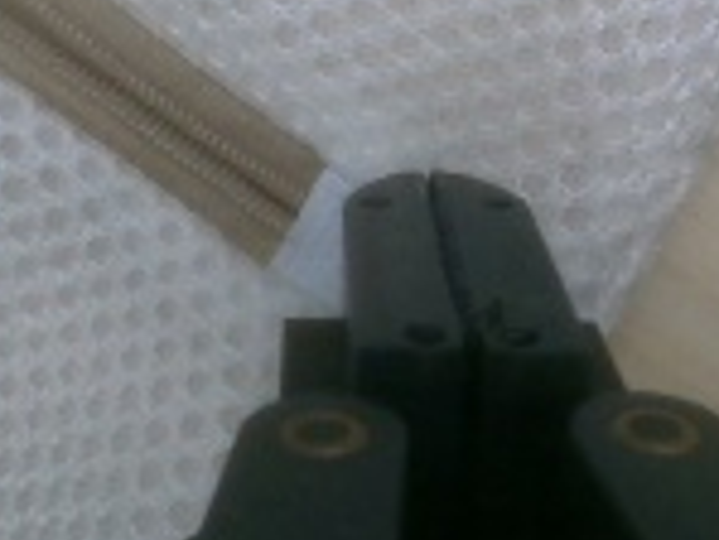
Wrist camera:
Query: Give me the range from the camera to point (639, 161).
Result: 4.3 inches
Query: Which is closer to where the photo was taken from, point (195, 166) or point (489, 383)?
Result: Point (489, 383)
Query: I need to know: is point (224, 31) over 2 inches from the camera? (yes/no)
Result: Yes
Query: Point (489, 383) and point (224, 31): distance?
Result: 2.4 inches
